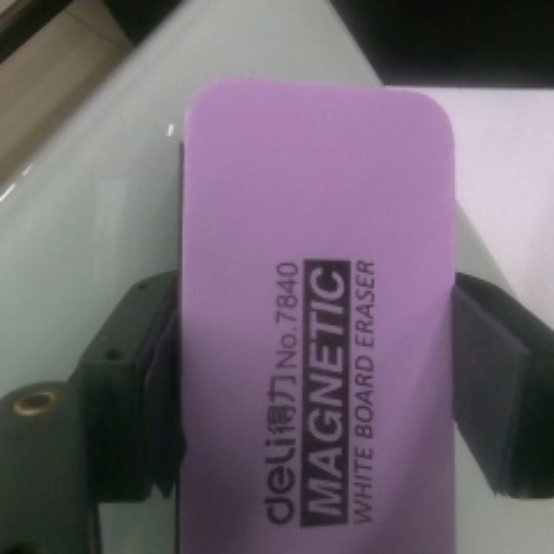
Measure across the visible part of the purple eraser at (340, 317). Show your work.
Real span ≈ 4.4 cm
Edges: (181, 317), (448, 317)
Apparent span = 448 − 181 = 267 px
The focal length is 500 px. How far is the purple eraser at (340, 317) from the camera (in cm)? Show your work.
Depth = focal length × real span ÷ apparent span = 500 × 4.4 ÷ 267 = 8.2 cm
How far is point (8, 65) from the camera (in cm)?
138.8
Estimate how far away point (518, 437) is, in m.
0.069
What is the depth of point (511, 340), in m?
0.070
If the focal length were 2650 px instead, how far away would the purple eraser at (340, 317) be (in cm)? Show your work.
Depth = focal length × real span ÷ apparent span = 2650 × 4.4 ÷ 267 = 43.7 cm
